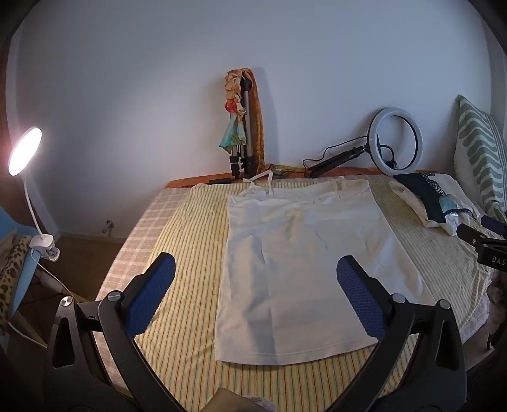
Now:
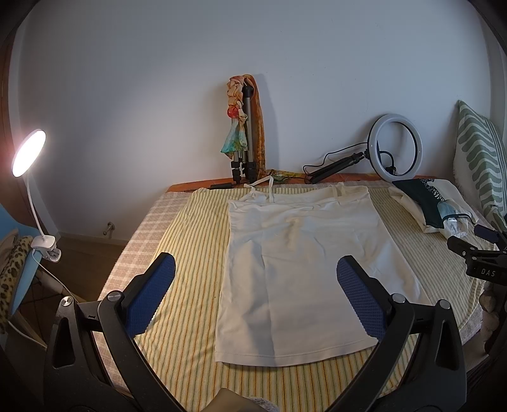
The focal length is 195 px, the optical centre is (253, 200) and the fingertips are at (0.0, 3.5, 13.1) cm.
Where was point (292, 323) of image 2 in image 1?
[293, 319]
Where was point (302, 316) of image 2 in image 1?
[303, 312]
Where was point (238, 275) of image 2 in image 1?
[238, 271]
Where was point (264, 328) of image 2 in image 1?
[264, 325]
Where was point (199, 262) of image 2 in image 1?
[198, 258]
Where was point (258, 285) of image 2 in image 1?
[258, 281]
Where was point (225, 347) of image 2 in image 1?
[225, 346]
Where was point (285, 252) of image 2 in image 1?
[286, 247]
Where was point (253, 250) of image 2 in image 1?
[253, 246]
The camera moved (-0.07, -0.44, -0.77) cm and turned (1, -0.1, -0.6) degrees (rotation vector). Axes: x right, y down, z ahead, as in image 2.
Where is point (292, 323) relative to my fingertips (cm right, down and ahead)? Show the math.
Match in image 1: (293, 319)
Lens distortion: too large to triangulate
Depth: about 22.5 cm
Right of the camera: about 5.3 cm
Down from the camera: about 16.8 cm
Offset = (right, down, depth) - fingertips = (5.3, 16.8, 22.5) - (0.0, 3.5, 13.1) = (5.3, 13.3, 9.4) cm
Is that point where the fingertips would close? no
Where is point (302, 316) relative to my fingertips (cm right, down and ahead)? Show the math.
Match in image 1: (303, 312)
Lens distortion: too large to triangulate
Depth: about 23.3 cm
Right of the camera: about 6.8 cm
Down from the camera: about 16.2 cm
Offset = (right, down, depth) - fingertips = (6.8, 16.2, 23.3) - (0.0, 3.5, 13.1) = (6.8, 12.7, 10.2) cm
Is that point where the fingertips would close? no
